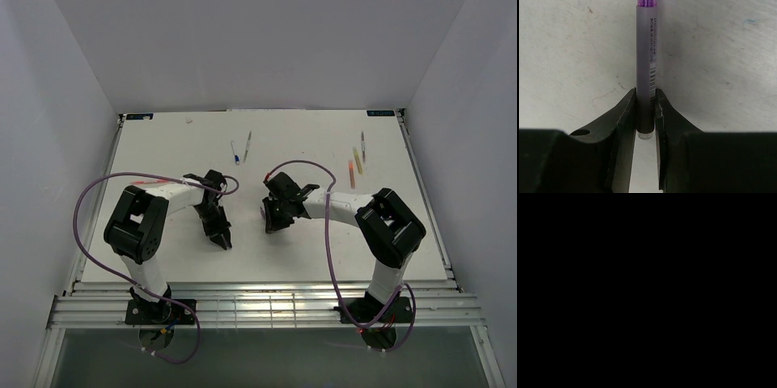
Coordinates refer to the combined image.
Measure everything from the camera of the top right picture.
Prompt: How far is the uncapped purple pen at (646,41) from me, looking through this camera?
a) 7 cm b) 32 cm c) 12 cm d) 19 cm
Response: c

